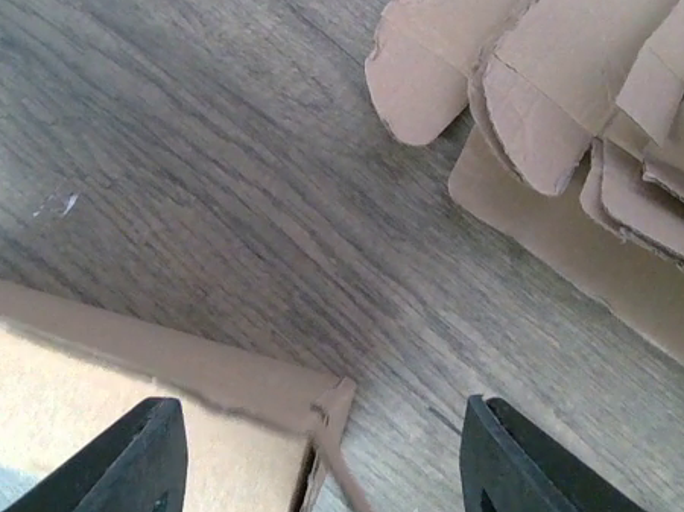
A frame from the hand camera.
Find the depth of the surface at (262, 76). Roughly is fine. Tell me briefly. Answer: Estimated at 11 in.
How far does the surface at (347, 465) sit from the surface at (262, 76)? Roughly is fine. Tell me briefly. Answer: Roughly 7 in in a straight line.
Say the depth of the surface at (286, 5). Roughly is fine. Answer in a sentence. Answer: That's 11 in.
